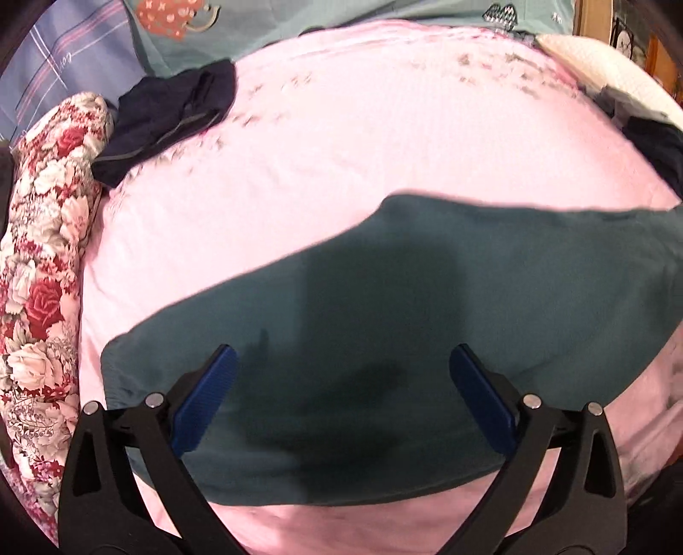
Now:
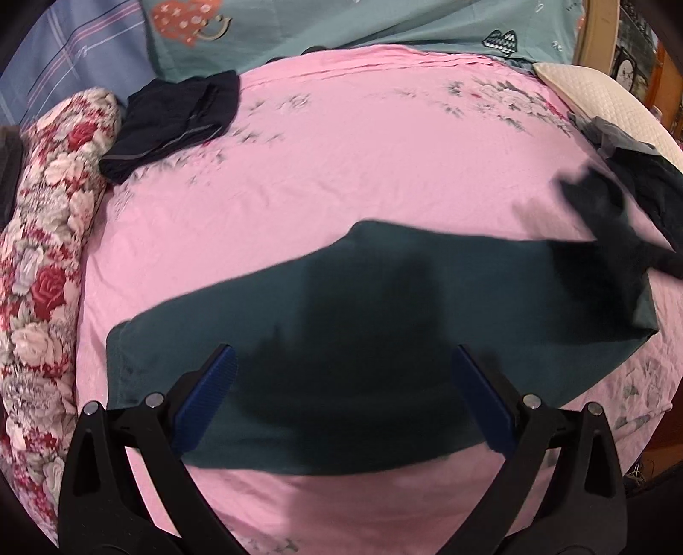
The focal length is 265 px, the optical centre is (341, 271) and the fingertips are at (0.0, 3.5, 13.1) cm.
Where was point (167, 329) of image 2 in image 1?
[166, 341]
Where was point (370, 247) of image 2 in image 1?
[403, 224]
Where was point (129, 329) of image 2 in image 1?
[125, 343]
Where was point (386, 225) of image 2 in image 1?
[421, 197]
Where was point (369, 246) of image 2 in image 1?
[402, 222]
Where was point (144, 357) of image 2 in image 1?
[142, 372]
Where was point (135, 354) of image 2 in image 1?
[132, 370]
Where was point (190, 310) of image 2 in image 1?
[191, 316]
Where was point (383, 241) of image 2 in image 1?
[418, 216]
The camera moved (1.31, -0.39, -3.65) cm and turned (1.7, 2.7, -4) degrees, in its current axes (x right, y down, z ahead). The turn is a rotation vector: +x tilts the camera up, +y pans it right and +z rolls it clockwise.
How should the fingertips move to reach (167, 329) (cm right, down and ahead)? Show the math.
Same point in image 1: (166, 341)
Lens distortion: too large to triangulate
Estimated depth ≈ 18.0 cm
Right of the camera ≈ -14.3 cm
Down from the camera ≈ 4.7 cm
Offset = (right, down, depth) - fingertips = (-14.3, 4.7, 18.0) - (0.0, 3.5, 13.1) = (-14.3, 1.2, 4.9) cm
Would closing now pinch that exact spot? no
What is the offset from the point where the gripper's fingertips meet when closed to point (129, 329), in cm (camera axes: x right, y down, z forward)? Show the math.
Same point in image 1: (125, 343)
Lens distortion: noticeable, but triangulation still works here
Corrected for the turn = (125, 343) rotated by (-1.7, -2.7, 4) degrees = (96, 338)
Disparity in x = 96 - 129 = -33 px
Pixels from centre = 96 - 341 = -245 px
Depth = (focal length × move right - pixels from centre × move ahead) / disparity = (265 × 1.31 - (-245) × (-3.65)) / (-33) = (347.15 - 894.25) / (-33) = -547.1 / (-33) = 16.6 cm
Right of the camera ≈ -18.0 cm
Down from the camera ≈ 4.9 cm
Offset = (right, down, depth) - fingertips = (-18.0, 4.9, 16.6) - (0.0, 3.5, 13.1) = (-18.0, 1.4, 3.5) cm
Would closing now pinch that exact spot? no
